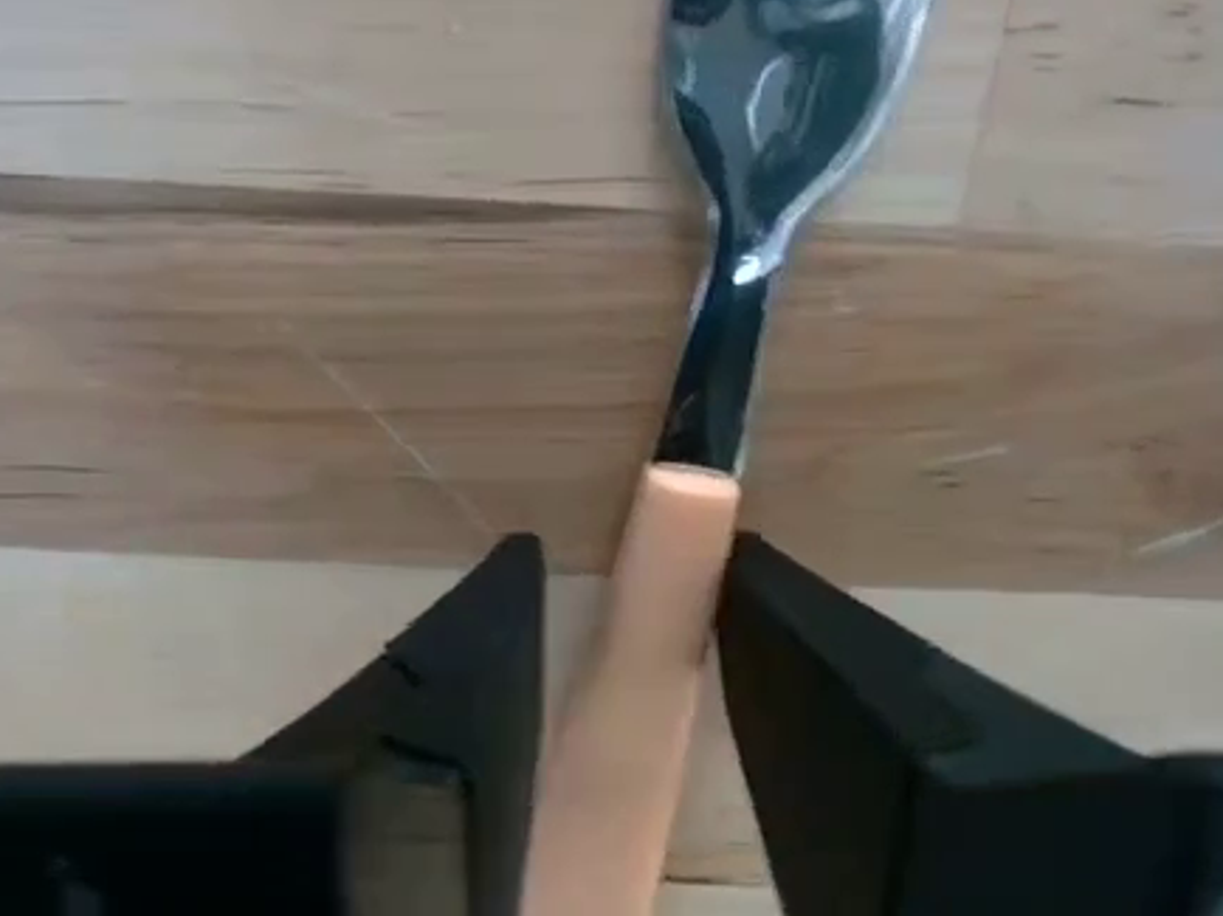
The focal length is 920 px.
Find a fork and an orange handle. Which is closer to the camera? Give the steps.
Fork: at (796, 4), depth: about 8.5 cm
Orange handle: at (612, 762), depth: about 10.9 cm
Depths: 8.5 < 10.9
Closer to the camera: fork
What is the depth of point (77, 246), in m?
0.094
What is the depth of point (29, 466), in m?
0.105
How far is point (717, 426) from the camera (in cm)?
10.1
